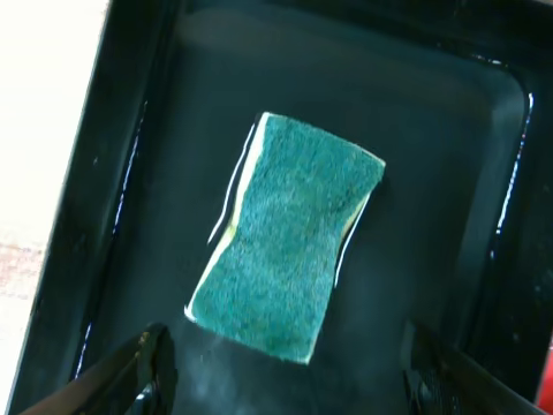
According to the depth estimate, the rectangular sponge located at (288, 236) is 144 mm from the camera.
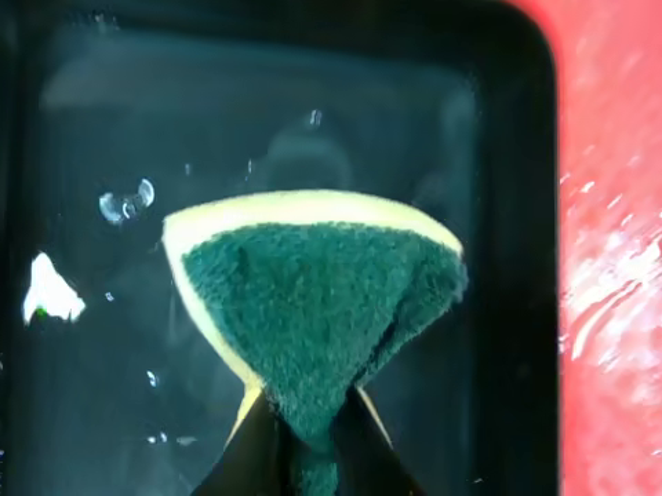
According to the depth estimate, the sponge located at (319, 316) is 79 mm from the camera.
